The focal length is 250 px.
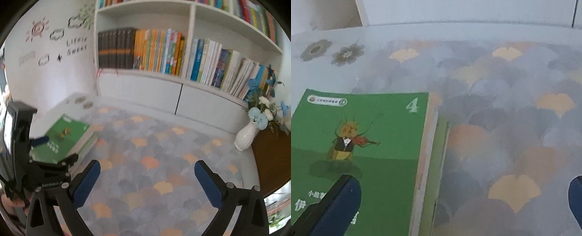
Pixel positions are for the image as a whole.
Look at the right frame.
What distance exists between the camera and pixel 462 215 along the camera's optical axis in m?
0.246

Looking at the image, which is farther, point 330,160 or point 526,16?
point 526,16

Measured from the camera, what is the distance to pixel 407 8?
1.725 ft

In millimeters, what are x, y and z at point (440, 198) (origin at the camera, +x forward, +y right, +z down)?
(262, 3, 87)

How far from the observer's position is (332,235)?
0.084 meters

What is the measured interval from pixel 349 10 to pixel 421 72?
2270 millimetres

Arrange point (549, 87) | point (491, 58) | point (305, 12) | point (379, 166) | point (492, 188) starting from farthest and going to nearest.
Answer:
1. point (305, 12)
2. point (491, 58)
3. point (549, 87)
4. point (492, 188)
5. point (379, 166)

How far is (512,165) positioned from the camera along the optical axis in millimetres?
275

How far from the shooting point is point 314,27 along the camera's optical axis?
1.815 m

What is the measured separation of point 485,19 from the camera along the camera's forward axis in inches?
20.24

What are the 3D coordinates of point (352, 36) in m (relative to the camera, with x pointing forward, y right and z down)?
(0.558, -0.206, -0.193)

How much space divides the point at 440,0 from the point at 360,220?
462mm

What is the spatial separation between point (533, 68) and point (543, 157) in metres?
0.175

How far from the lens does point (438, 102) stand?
360mm

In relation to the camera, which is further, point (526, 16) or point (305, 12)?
point (305, 12)

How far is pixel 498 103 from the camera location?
343 millimetres

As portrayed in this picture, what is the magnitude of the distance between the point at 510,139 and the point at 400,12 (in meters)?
0.398

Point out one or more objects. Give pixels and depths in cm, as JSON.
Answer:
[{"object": "table", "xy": [546, 143], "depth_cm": 28.7}, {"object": "green book", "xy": [385, 203], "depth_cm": 20.1}]
